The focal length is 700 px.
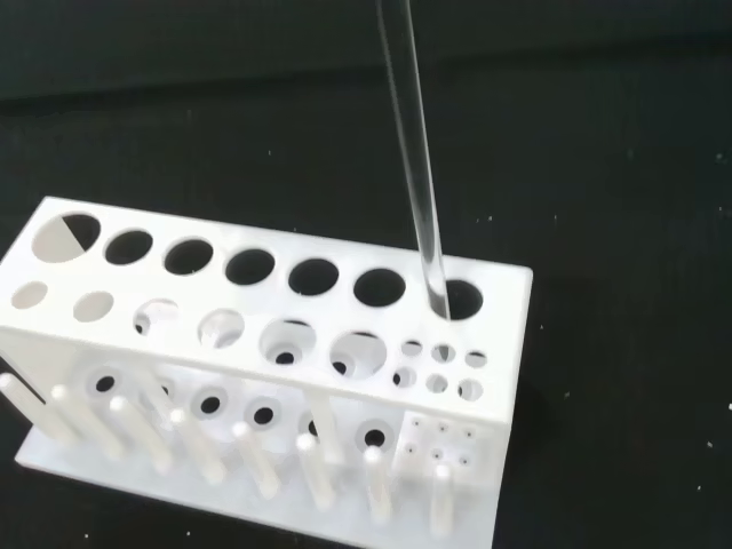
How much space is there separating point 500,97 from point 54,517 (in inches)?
14.34

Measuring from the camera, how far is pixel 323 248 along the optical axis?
298 mm

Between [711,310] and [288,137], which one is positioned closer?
[711,310]

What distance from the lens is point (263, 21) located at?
55.1 centimetres

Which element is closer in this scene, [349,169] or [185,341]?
[185,341]

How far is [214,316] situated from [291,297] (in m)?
0.032

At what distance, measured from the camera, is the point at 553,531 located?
307 millimetres

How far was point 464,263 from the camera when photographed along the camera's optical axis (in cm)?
28.7

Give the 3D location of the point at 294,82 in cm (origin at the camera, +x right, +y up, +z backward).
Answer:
(-5.4, 13.9, -50.3)

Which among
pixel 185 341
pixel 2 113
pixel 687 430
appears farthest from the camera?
pixel 2 113

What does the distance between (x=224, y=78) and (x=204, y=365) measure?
1.000ft

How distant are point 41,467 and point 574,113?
1.229ft

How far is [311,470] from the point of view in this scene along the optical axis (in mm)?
282

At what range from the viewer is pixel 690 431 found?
1.081 feet

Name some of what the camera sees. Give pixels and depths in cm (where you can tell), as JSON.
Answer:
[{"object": "rack", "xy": [262, 367], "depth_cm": 26.5}, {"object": "clear glass rod", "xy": [416, 184]}]

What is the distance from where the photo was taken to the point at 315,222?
1.389ft

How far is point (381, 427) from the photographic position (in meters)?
0.337

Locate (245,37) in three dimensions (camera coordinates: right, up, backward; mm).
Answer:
(-95, 184, -541)
